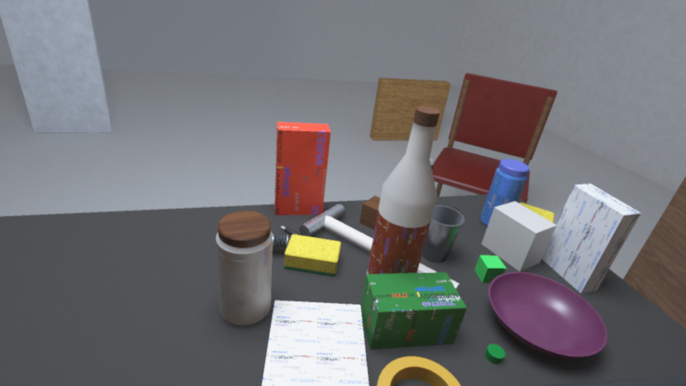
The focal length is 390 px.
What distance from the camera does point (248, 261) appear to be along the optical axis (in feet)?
1.567

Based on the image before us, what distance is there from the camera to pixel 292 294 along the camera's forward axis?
23.54 inches

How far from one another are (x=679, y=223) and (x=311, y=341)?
5.318ft

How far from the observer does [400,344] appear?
0.529 meters

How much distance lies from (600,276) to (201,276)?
0.667 metres

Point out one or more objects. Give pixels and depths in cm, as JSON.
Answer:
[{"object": "jar", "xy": [244, 266], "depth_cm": 48.0}, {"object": "cube", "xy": [489, 268], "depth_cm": 65.7}, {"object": "sponge", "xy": [312, 255], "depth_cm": 63.2}, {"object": "bottle", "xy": [406, 203], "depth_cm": 50.6}]

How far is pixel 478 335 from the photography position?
56.8 centimetres

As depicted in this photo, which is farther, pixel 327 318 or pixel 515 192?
pixel 515 192

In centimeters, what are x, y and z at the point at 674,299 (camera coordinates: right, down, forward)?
(123.2, 39.8, 144.8)

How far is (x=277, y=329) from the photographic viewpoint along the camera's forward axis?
0.514m

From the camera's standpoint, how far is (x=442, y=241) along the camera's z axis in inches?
26.59

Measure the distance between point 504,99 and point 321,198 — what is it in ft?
4.720

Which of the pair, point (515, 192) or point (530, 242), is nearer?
point (530, 242)

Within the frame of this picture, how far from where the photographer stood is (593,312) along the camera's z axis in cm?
58.7

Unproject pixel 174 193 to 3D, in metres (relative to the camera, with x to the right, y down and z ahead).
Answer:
(-0.971, 0.002, 2.238)

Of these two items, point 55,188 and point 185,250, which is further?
point 55,188

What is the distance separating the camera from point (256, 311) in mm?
526

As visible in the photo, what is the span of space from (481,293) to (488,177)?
4.146 ft
